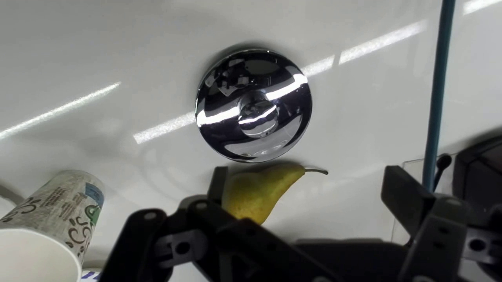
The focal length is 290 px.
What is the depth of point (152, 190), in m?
0.355
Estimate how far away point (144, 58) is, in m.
0.288
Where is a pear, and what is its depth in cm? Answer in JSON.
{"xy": [253, 191], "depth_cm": 31.2}
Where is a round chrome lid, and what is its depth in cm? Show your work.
Position in the image: (253, 104)
Endpoints: (195, 105), (311, 105)
Apparent size = 311 - 195 = 116 px
Physical size ≈ 12.5 cm
Depth = focal length · physical size / apparent size = 290 · 12.5 / 116 = 31.2 cm
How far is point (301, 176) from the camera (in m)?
0.354
